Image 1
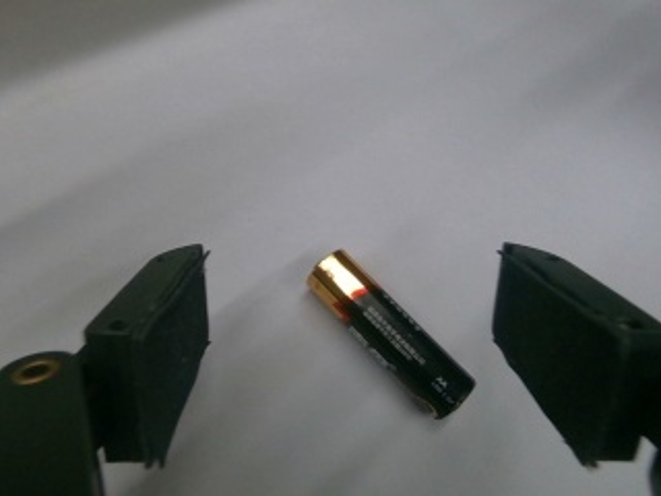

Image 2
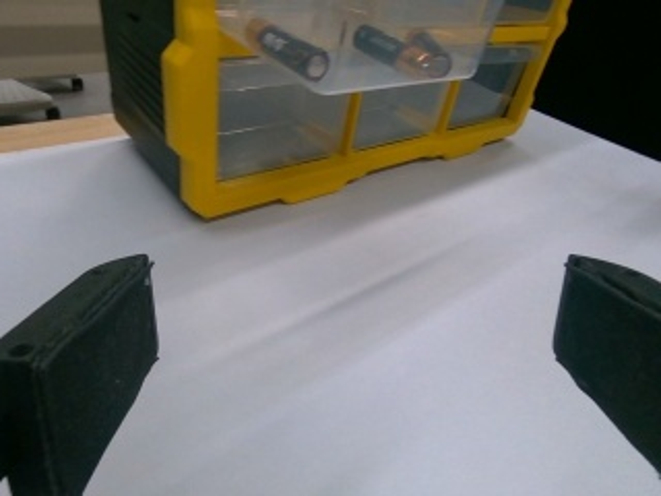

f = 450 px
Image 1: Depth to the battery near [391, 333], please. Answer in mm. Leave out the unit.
118
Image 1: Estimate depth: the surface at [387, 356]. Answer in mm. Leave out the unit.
117
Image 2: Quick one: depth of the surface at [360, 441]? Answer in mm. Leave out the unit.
194
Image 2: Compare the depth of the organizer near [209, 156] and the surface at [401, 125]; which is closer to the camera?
organizer near [209, 156]
